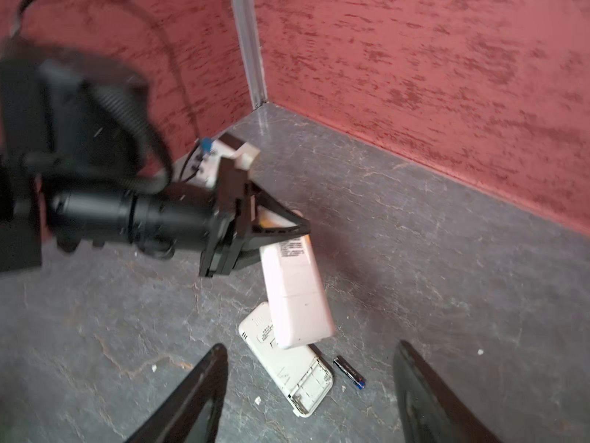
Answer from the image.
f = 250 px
Could you estimate how far the point at (374, 219) is from the camera? Tell me briefly.
The depth is 17.4 in.
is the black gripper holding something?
Yes, it is.
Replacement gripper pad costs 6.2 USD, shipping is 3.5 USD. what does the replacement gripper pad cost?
The replacement gripper pad costs 6.2 USD.
Say the depth of the point at (131, 326). Tell me briefly.
14.5 in from the camera.
When you look at this picture and think about how far things are from the camera, which would you say is nearer, the loose battery located at (347, 371) or the tilted white remote located at (296, 291)? Tell me briefly.
The tilted white remote is closest.
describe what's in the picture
A black robotic gripper holds a white oblong object above a grey floor, with a flat white piece and a small dark cylinder lying below and reddish walls behind.
Let me know the depth of the point at (63, 42). Tell me briefly.
It's about 16.4 in away.
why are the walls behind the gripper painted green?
The walls are reddish, not green.
